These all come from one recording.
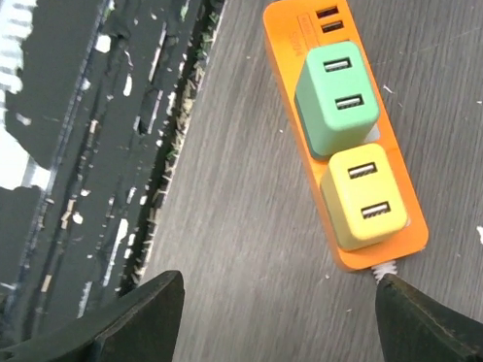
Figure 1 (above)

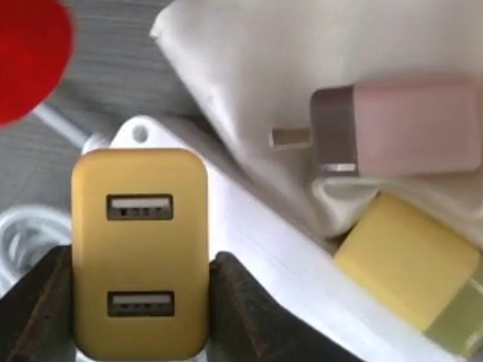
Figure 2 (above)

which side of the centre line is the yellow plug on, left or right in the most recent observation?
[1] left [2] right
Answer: 1
